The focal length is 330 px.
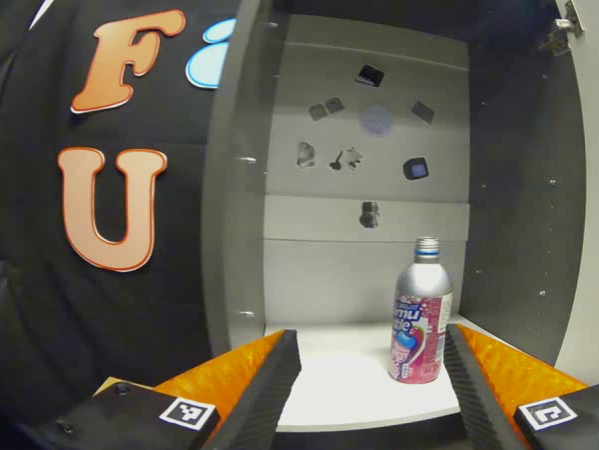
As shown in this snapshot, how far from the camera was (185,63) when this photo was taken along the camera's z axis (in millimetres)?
612

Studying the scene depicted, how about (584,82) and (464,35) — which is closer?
(584,82)

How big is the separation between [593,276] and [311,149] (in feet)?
1.442

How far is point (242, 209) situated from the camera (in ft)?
0.971

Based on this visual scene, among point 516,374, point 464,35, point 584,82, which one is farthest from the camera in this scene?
point 464,35

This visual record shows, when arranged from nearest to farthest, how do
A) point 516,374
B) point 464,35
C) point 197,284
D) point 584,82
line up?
point 516,374 → point 584,82 → point 464,35 → point 197,284

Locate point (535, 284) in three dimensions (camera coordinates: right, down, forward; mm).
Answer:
(289, 98, 316)

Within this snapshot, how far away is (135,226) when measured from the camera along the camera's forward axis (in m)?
0.627

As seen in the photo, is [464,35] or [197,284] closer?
[464,35]

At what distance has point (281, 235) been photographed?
501 millimetres

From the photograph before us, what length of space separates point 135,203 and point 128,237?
0.085 meters

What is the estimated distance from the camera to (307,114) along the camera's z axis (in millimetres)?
491

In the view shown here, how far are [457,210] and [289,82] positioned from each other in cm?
38.1

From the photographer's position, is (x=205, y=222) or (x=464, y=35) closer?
(x=205, y=222)

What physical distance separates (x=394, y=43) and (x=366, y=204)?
1.139 feet

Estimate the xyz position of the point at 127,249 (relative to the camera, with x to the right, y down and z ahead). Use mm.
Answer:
(-386, 72, 634)

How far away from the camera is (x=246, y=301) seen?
12.56 inches

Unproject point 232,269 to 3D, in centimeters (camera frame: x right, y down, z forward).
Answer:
(-5.6, 4.2, 25.7)

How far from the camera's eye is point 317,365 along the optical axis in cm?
37.7

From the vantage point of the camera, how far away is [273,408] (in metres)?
0.115

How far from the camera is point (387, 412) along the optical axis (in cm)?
26.2

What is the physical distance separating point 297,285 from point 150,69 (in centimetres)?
62.7

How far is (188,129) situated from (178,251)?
28.1cm
